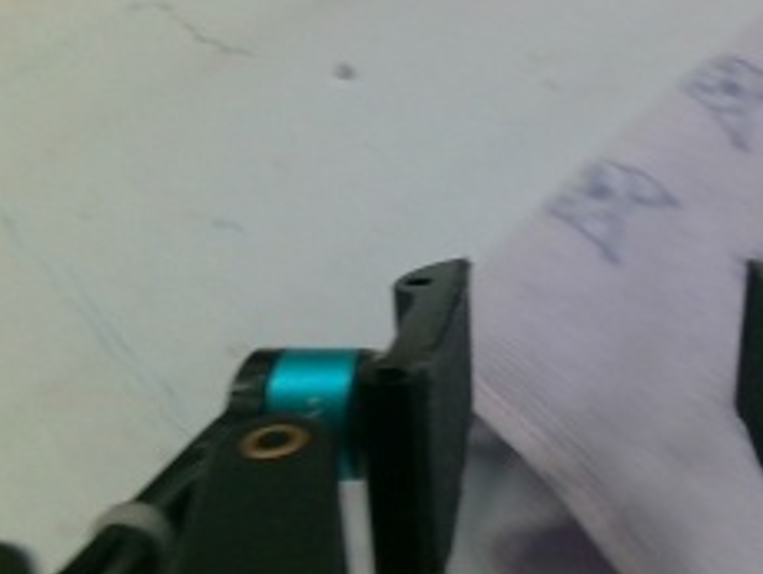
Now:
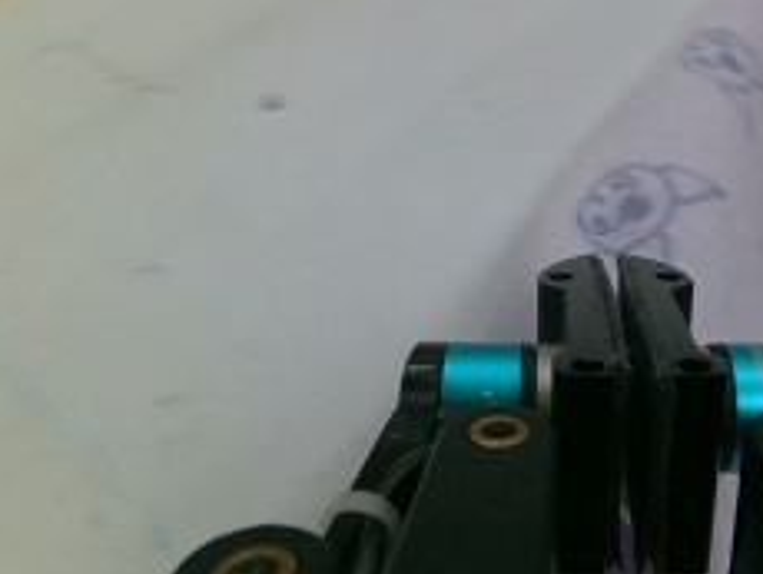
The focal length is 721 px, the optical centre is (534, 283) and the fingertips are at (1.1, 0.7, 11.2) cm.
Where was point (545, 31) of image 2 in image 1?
[615, 17]
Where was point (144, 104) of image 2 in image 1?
[225, 66]
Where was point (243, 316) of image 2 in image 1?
[309, 275]
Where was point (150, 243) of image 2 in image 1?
[225, 200]
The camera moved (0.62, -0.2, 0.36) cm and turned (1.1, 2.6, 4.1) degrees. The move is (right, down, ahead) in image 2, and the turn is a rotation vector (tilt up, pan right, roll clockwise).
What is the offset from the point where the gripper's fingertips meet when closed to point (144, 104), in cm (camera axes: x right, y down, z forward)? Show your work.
Match in image 1: (225, 66)
Lens distortion: small
Without the rotation = (225, 66) rotated by (-1.1, -2.6, -4.1) degrees = (173, 101)
Shift in x = 173 - 144 = 29 px
Pixels from centre = 173 - 534 = -361 px
Depth = (focal length * move right - pixels from centre * move ahead) / shift = (721 * 0.62 - (-361) * 0.36) / 29 = (447.02 - (-129.96)) / 29 = 576.98 / 29 = 19.9 cm
Right of the camera = (x - centre x) * depth / focal length = (144 - 534) * 19.9 / 721 = -10.8 cm
Down from the camera = (y - centre y) * depth / focal length = (104 - 283) * 19.9 / 721 = -4.9 cm
From the fingertips = (right, down, depth) - fingertips = (-10.8, -4.9, 19.9) - (1.1, 0.7, 11.2) = (-11.9, -5.6, 8.7) cm
Would the fingertips close on that exact spot? no
